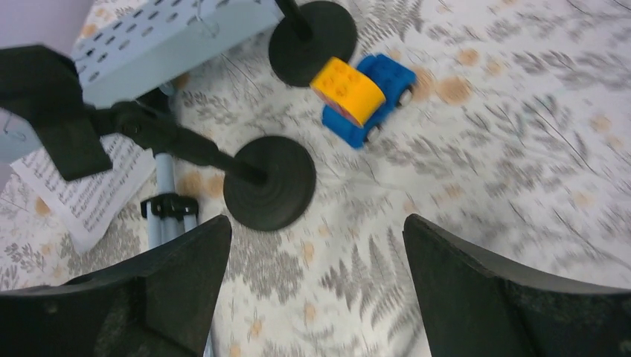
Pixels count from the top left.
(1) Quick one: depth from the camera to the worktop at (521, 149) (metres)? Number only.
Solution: 0.284
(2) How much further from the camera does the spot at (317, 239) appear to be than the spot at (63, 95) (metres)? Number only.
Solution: 0.171
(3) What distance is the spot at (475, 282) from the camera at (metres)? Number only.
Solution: 0.082
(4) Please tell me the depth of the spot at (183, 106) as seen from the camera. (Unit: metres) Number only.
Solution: 0.438
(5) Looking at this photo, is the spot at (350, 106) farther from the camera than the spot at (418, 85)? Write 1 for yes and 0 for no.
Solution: 0
